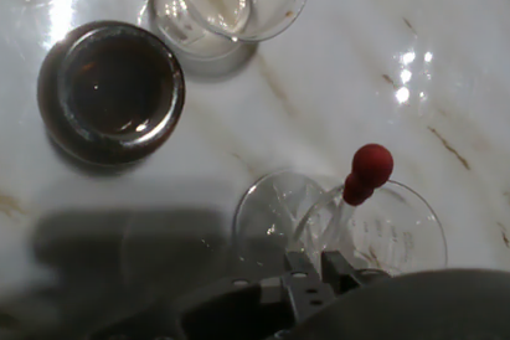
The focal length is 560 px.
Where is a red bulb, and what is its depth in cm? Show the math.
Position in the image: (369, 170)
Edges: (351, 169), (385, 182)
Apparent size = sqrt((385 - 351)^2 + (182 - 169)^2) = 36 px
True size: about 1.2 cm
Distance from the camera = focal length * true size / apparent size = 560 * 1.2 / 36 = 18.7 cm
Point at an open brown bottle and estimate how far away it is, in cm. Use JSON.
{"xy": [112, 89], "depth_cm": 19.4}
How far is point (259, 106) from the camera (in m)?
0.30
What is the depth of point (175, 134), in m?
0.29
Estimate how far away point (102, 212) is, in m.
0.28
